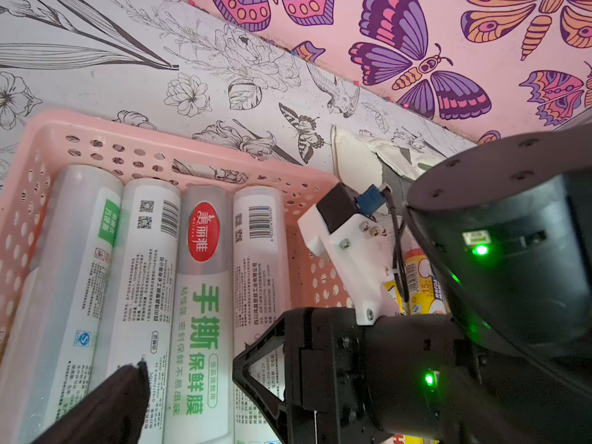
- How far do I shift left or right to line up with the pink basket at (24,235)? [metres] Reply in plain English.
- The lateral offset of the pink basket at (24,235) from the gripper fingertips is 0.173 m to the left.
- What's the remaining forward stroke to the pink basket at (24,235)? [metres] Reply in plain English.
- Measured along the approach axis, the fingertips are short of the pink basket at (24,235) by 0.109 m.
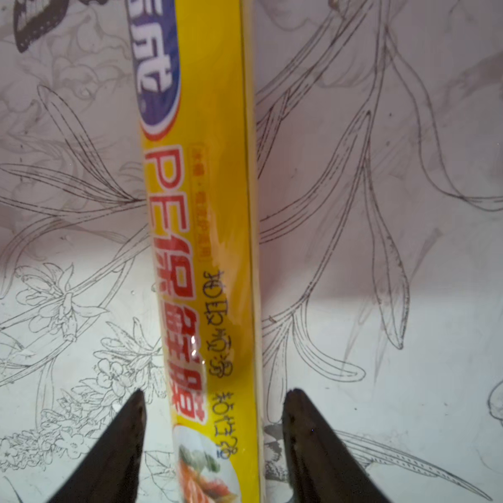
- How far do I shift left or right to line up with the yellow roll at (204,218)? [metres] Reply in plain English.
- The lateral offset of the yellow roll at (204,218) from the gripper fingertips is 0.005 m to the left.
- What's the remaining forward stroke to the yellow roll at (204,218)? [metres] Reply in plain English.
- Measured along the approach axis, the fingertips are short of the yellow roll at (204,218) by 0.019 m.
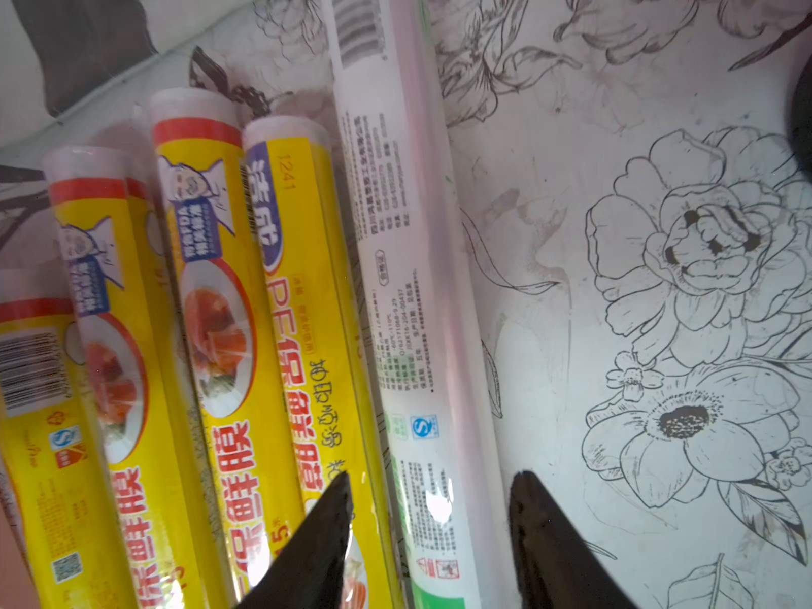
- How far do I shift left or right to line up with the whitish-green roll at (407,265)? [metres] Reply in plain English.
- The lateral offset of the whitish-green roll at (407,265) from the gripper fingertips is 0.012 m to the left.
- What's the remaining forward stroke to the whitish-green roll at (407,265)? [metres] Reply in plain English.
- Measured along the approach axis, the fingertips are short of the whitish-green roll at (407,265) by 0.067 m.
